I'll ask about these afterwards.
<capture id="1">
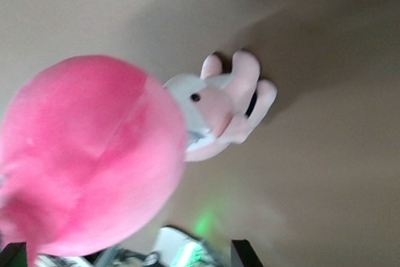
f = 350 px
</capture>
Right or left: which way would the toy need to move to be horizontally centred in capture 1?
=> right
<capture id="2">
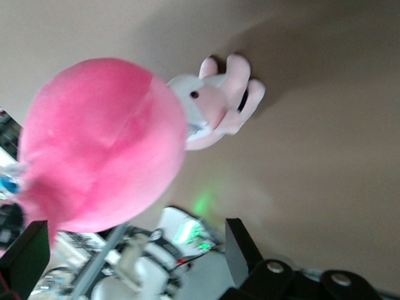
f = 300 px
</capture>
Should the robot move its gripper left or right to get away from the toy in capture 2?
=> right
